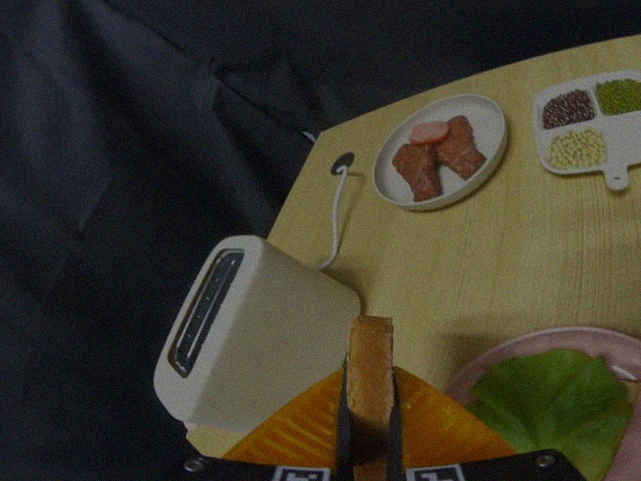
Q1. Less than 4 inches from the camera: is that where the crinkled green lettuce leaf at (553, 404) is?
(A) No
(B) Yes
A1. A

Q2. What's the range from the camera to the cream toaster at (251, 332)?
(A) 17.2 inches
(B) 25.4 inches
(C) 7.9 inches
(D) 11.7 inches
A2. D

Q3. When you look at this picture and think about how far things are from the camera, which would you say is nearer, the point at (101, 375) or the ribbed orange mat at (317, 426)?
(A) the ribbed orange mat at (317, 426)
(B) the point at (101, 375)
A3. A

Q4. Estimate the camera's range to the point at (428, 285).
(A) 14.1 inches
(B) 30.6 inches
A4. A

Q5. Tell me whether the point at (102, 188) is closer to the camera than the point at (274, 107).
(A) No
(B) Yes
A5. B

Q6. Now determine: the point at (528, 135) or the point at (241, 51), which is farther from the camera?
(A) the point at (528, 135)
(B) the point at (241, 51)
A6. B

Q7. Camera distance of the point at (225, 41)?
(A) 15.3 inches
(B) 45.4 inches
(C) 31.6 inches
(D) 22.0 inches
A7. C

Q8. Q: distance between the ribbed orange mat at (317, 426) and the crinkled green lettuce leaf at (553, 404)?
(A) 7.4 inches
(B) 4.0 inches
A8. A

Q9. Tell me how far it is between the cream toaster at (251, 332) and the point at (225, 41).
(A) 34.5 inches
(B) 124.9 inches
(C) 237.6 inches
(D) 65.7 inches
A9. A

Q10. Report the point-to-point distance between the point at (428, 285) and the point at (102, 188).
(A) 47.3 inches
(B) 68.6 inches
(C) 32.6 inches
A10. C

